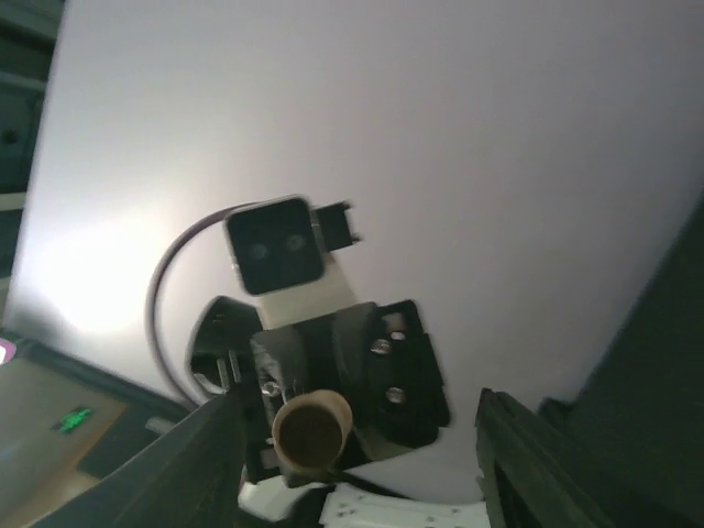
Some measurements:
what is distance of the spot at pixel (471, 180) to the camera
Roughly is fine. About 65 cm.
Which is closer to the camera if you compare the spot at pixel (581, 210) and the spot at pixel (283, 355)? The spot at pixel (283, 355).
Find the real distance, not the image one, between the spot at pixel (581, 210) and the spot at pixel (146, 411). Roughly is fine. About 81 cm.
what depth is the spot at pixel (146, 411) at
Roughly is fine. About 78 cm.
